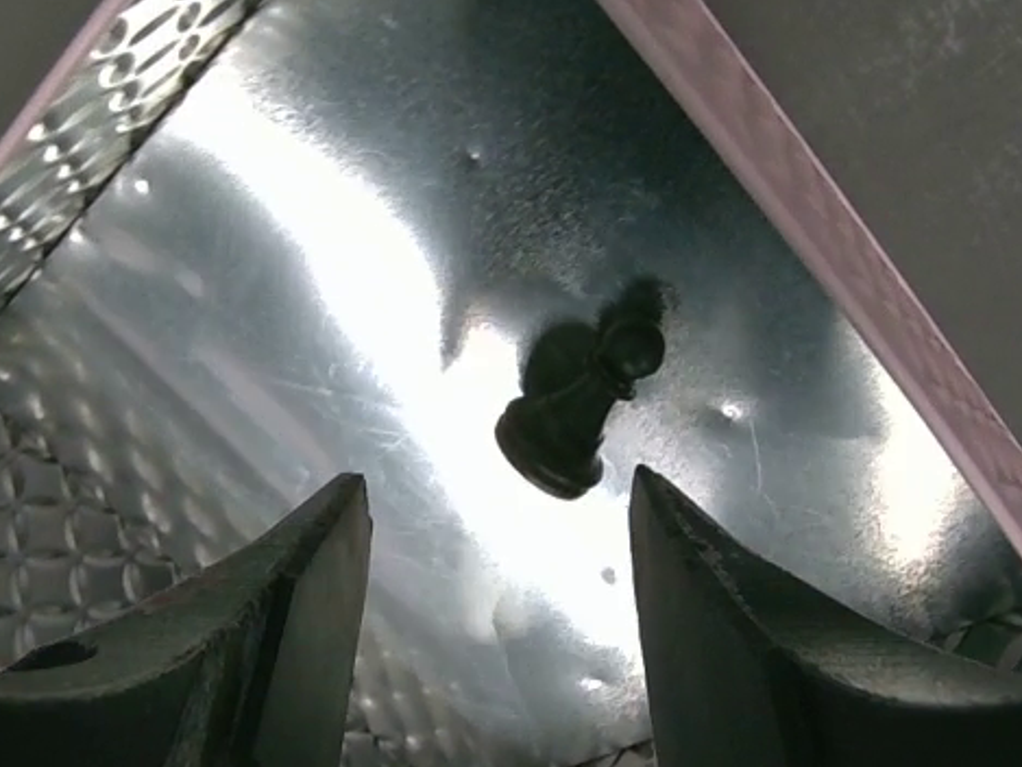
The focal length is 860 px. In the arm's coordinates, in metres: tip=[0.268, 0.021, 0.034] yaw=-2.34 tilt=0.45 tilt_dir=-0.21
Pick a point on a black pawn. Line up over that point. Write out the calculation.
Black pawn: at (550, 432)
Where the gripper would land: (506, 477)
Error right in the image ≈ 0.007 m
Error up in the image ≈ 0.008 m
Image right, in the arm's axes = (cos(yaw), sin(yaw)) = (cos(-2.34), sin(-2.34)) = (-0.696, -0.718)
Image up, in the arm's axes = (-sin(yaw), cos(yaw)) = (0.718, -0.696)
Move = error right · image right + error up · image up = 0.007 · (-0.696, -0.718) + 0.008 · (0.718, -0.696) = (0.001, -0.011) m
Target = tip + move = (0.268, 0.021) + (0.001, -0.011) = (0.269, 0.010) m
Length of the move = √(0.001² + (-0.011)²) = 0.011 m
Already lined up (within 0.02 m)? 0.011 < 0.02, so yes
